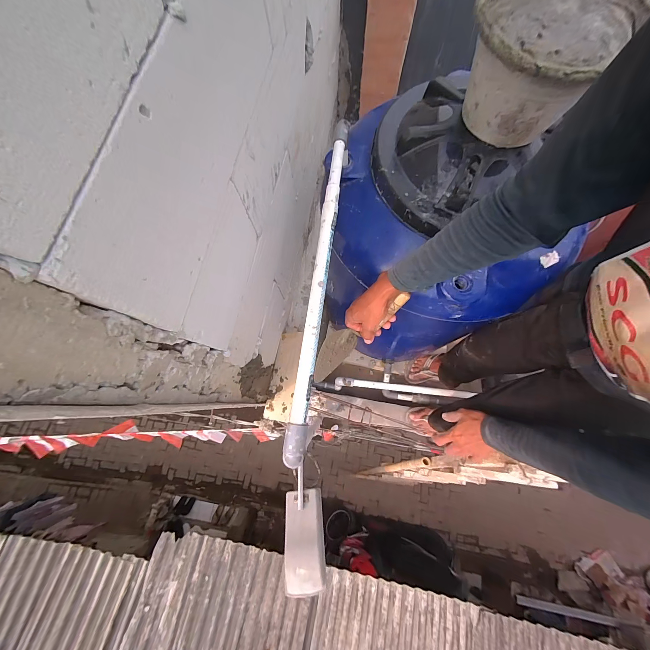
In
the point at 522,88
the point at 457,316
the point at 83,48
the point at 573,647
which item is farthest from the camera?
the point at 573,647

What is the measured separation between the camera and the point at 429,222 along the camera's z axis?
540 millimetres

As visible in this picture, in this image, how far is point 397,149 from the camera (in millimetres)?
574

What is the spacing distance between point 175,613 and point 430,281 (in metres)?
2.261

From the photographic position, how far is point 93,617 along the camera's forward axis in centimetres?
153.1

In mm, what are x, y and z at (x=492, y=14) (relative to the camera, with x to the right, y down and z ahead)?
(265, -491, 433)

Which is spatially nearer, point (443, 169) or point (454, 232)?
point (454, 232)

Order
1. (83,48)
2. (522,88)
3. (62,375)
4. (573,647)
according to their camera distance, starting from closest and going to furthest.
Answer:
(83,48), (62,375), (522,88), (573,647)

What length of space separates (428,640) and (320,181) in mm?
2495

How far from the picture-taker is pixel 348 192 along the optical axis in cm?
63.4

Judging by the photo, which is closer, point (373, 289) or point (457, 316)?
point (373, 289)

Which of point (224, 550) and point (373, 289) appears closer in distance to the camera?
point (373, 289)

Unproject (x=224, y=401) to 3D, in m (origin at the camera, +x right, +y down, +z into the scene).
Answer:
(-0.250, 0.189, 0.681)

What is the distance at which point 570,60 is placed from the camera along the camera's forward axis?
39.2cm

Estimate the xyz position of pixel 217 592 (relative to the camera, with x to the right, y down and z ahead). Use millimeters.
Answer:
(-631, 1575, 1612)

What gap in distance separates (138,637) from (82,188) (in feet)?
7.868

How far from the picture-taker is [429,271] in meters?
0.434

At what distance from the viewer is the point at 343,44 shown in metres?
1.174

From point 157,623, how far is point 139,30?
245.5cm

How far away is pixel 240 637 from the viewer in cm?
153.2

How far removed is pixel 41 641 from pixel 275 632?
4.180ft

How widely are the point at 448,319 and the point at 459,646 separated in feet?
6.704

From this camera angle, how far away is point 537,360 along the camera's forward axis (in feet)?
1.957
